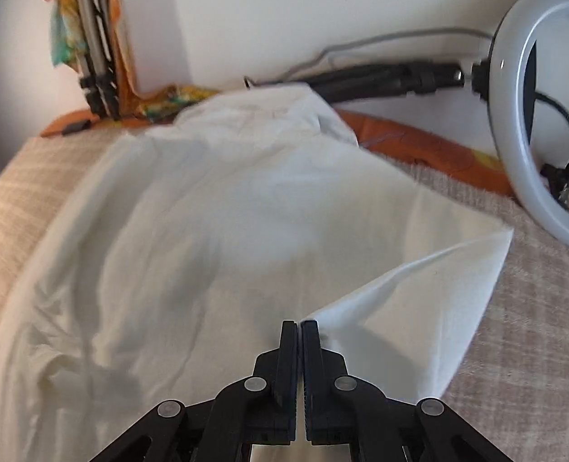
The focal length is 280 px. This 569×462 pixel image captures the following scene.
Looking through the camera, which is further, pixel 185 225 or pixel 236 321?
pixel 185 225

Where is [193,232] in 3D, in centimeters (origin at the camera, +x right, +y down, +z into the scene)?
(-5.1, 0.0, 15.4)

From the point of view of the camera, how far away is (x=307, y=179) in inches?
6.65

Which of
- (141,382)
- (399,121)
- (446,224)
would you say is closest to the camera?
(141,382)

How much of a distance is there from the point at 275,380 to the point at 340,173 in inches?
5.05

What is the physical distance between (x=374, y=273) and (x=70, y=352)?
177mm

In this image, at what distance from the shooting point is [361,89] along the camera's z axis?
217 millimetres

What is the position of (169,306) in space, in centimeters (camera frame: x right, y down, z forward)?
(-6.1, 3.8, 13.6)

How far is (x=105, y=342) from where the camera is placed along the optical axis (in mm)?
124

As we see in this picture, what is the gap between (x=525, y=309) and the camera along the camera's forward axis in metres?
0.128

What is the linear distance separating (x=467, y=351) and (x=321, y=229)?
108mm

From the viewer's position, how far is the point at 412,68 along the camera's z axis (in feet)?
0.626

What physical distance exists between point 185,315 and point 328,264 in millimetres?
79

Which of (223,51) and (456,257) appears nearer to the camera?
(456,257)

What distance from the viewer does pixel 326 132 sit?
18.9 cm

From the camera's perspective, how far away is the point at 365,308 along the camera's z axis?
0.122 metres

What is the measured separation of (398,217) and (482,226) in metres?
0.056

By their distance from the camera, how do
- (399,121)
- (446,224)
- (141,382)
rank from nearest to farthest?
1. (141,382)
2. (446,224)
3. (399,121)

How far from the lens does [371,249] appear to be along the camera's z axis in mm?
144

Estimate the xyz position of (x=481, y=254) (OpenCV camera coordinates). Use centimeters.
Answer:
(11.1, 1.1, 13.0)

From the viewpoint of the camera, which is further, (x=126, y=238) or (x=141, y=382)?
(x=126, y=238)

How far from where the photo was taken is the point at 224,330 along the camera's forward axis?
128mm

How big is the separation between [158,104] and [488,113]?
0.345 metres
